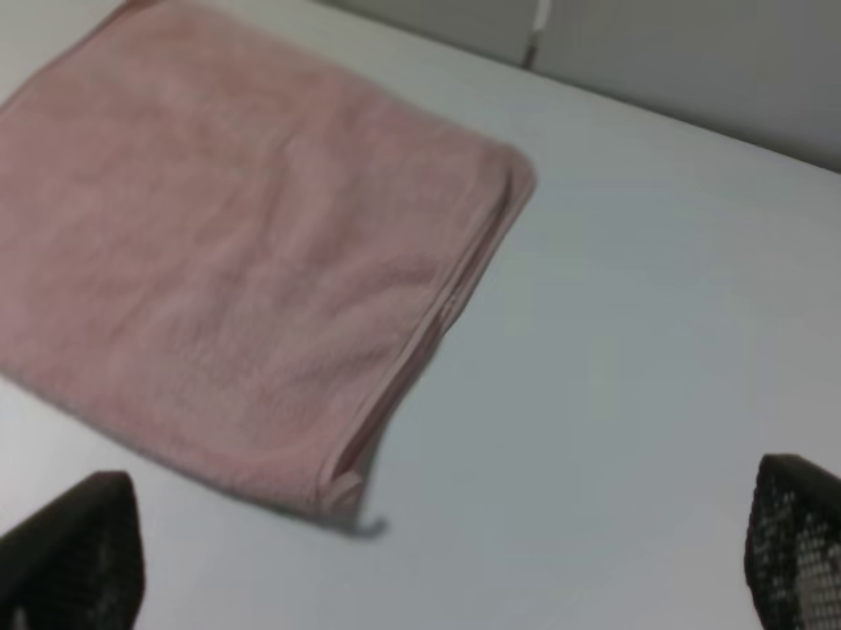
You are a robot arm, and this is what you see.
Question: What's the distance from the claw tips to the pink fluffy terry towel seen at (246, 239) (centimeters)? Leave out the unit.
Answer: 38.3

